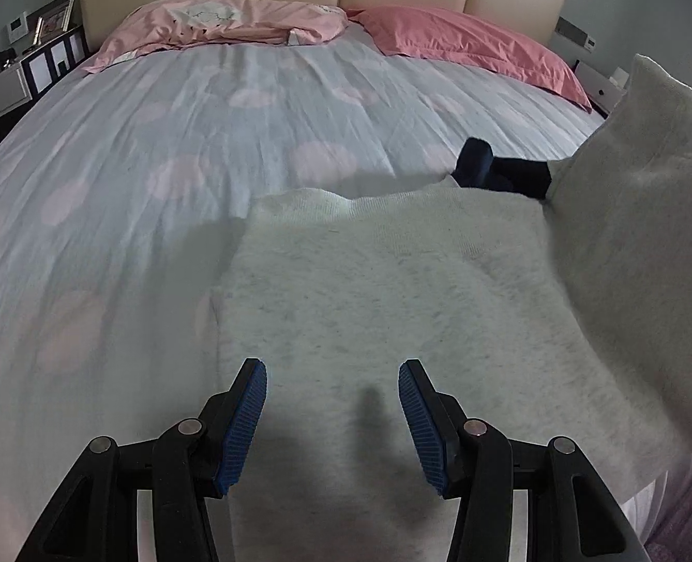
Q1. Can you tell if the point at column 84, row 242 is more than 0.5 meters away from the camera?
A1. No

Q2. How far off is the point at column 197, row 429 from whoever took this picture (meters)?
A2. 0.069

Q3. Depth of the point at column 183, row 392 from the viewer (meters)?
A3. 0.158

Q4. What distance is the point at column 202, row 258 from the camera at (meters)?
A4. 0.212

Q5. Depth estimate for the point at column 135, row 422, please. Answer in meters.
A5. 0.141

